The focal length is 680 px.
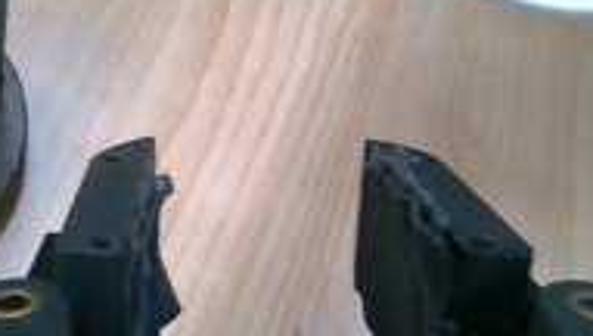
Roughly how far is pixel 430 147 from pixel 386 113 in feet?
0.071

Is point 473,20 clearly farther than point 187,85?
Yes

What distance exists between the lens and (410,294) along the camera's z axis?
0.094 m

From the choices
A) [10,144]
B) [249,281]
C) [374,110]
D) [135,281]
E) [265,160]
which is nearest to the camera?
[135,281]

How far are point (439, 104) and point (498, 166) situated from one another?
0.112 feet

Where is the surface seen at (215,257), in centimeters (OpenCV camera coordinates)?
(-2.7, 2.9, 21.8)

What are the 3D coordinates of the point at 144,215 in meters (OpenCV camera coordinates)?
(-0.020, 0.006, 0.086)

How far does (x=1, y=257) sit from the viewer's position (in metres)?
0.192

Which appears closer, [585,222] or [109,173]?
[109,173]

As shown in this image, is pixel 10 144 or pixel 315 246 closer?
pixel 10 144

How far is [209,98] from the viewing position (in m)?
0.249

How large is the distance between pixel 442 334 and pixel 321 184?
0.165 meters

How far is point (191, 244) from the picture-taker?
0.217 m

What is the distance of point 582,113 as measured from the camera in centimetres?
31.9

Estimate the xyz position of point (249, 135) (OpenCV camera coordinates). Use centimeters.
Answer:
(-1.8, -1.2, 24.7)

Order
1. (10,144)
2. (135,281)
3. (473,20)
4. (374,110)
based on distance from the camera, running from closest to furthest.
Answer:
(135,281) → (10,144) → (374,110) → (473,20)

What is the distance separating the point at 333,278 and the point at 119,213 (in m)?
0.157

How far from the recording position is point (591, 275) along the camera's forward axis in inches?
10.80

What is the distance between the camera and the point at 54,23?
0.240 metres

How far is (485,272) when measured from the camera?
8.0 centimetres

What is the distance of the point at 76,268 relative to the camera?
0.073 meters

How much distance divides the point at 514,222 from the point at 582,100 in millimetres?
83
